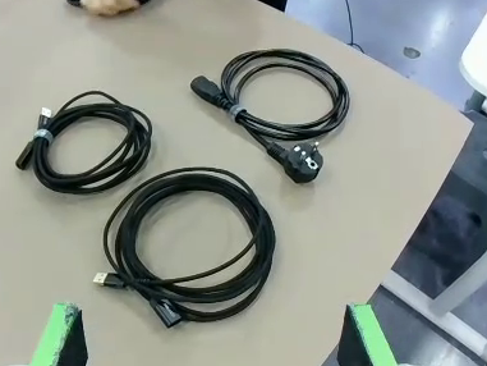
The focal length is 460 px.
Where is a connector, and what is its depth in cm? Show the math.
Position in the image: (302, 163)
Opposite edges: (295, 147), (296, 182)
Apparent span = √((296 − 295)² + (182 − 147)²) = 35 px
Physical span ≈ 3.7 cm
Depth = focal length × physical span / apparent span = 460 × 3.7 / 35 = 48.6 cm
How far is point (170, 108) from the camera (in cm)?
54.3
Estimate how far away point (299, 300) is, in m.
0.42
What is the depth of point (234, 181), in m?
0.49
